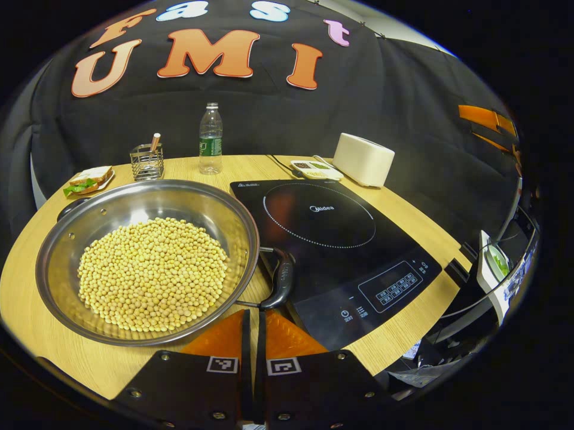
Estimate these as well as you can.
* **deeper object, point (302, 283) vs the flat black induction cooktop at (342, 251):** The flat black induction cooktop at (342, 251)
